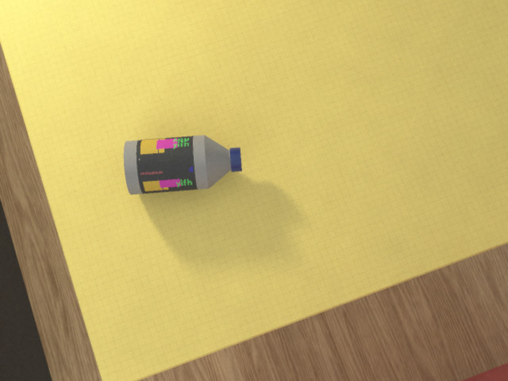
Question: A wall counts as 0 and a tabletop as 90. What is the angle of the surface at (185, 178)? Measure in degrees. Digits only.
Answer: 40

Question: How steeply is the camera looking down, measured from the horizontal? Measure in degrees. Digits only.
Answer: 77

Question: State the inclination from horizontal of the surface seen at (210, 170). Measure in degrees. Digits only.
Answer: 49

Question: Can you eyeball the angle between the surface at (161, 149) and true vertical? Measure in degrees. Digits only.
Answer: 70

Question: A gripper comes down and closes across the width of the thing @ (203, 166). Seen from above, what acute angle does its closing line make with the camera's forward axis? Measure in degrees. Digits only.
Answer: 5

